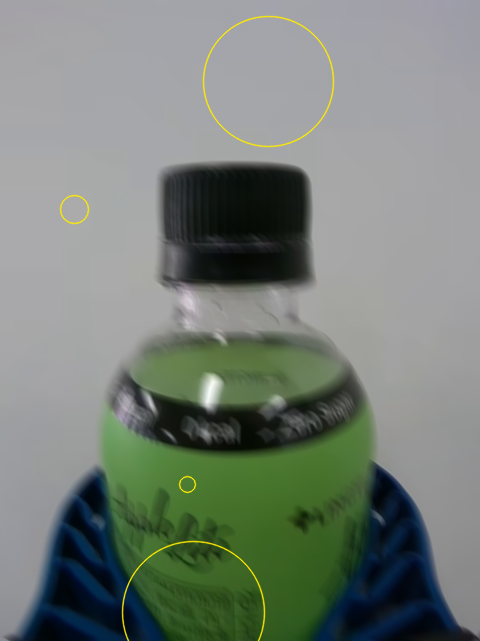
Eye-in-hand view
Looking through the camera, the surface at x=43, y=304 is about 270 millimeters away.
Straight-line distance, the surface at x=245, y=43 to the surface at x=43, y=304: 228 millimeters.
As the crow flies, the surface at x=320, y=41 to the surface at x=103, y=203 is 185 millimeters.
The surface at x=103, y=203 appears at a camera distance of 270 millimeters.
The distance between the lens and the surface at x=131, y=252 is 267 millimeters.
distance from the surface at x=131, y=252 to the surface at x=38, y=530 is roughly 215 millimeters
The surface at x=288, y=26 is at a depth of 266 millimeters.
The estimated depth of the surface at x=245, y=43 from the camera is 268 millimeters.
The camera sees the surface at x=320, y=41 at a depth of 264 millimeters.
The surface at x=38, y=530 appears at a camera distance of 285 millimeters.
